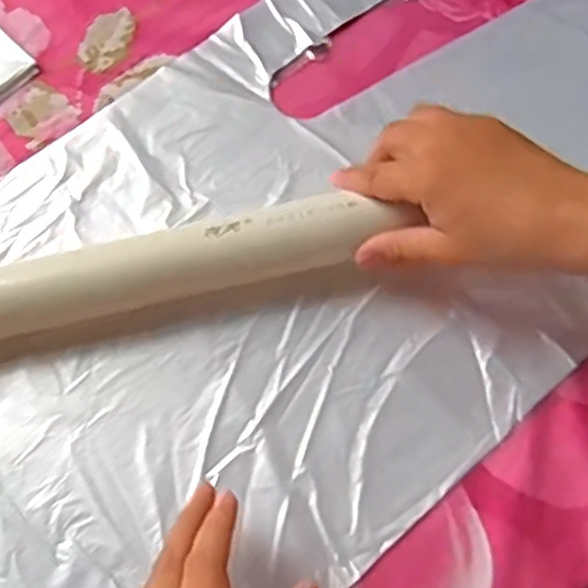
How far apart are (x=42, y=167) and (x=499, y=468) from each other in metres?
0.312

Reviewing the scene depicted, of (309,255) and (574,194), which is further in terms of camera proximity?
(309,255)

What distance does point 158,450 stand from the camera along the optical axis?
1.239 ft

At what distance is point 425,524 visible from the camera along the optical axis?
0.374 metres

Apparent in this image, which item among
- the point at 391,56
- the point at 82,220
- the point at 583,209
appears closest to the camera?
the point at 583,209

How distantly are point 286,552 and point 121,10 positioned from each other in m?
0.357

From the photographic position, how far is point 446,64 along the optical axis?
457 mm

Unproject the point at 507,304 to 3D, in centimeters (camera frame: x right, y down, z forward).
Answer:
(11.9, 0.5, 41.0)

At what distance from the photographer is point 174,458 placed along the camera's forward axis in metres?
0.375

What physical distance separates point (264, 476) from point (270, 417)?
31mm

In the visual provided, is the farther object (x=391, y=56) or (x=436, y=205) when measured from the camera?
(x=391, y=56)

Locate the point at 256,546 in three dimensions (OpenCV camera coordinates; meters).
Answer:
(-0.019, 0.126, 0.365)

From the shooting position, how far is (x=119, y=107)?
0.438m

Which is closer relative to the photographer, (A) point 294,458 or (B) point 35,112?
(A) point 294,458

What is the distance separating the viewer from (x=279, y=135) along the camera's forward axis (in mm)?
439

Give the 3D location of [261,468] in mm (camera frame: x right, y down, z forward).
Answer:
(-18, 91, 377)

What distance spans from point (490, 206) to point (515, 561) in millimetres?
178

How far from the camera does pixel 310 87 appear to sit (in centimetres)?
45.2

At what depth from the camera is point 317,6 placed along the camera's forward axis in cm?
47.0

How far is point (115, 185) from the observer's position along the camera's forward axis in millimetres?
425

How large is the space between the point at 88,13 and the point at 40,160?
0.385 feet

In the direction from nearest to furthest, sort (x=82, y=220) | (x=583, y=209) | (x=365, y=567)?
(x=583, y=209), (x=365, y=567), (x=82, y=220)

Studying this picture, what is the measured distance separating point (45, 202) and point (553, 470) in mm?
320
